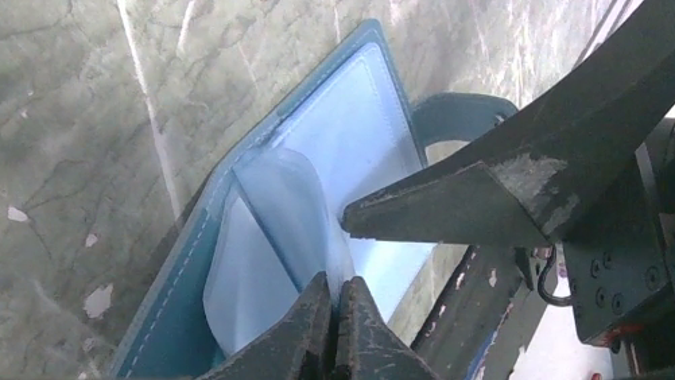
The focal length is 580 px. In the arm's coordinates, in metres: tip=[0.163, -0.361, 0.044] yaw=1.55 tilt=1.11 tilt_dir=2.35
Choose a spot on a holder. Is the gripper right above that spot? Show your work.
Holder: at (179, 328)
Spot straight below the gripper: (341, 284)
Gap right in the image ≈ -0.024 m
Gap up in the image ≈ -0.013 m
Image right, in the arm's axes = (cos(yaw), sin(yaw)) = (cos(1.55), sin(1.55)) = (0.021, 1.000)
Image up, in the arm's axes = (-sin(yaw), cos(yaw)) = (-1.000, 0.021)
Move = gap right × image right + gap up × image up = -0.024 × (0.021, 1.000) + (-0.013) × (-1.000, 0.021) = (0.012, -0.024) m
Goal = tip + move = (0.163, -0.361) + (0.012, -0.024) = (0.175, -0.385) m
Length of the move = √(0.012² + (-0.024)²) = 0.027 m
Lined up (within 0.02 m)? 0.027 ≥ 0.02, so no
